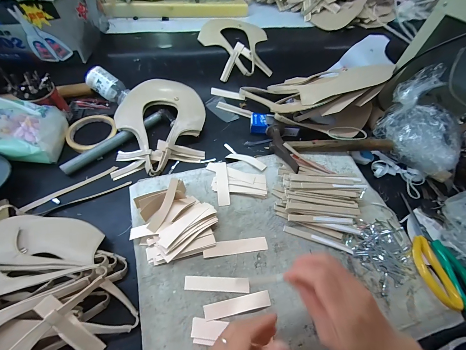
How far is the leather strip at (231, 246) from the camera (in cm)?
31.4
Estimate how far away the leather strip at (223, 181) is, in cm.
37.2
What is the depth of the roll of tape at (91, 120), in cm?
44.6
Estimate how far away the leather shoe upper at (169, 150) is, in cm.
44.8
